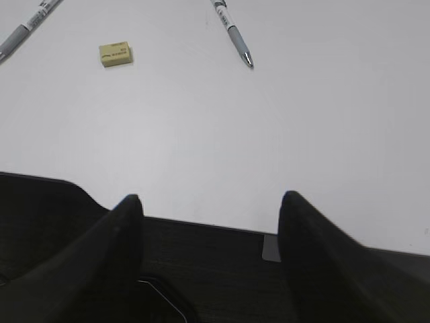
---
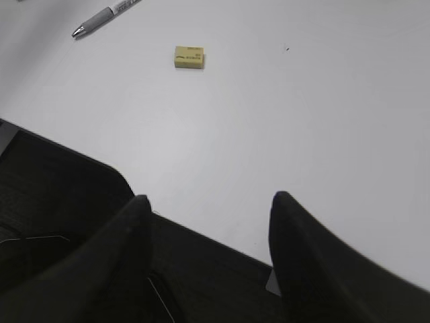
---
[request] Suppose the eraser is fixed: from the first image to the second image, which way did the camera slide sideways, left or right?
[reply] left
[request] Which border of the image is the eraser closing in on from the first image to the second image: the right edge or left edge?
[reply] right edge
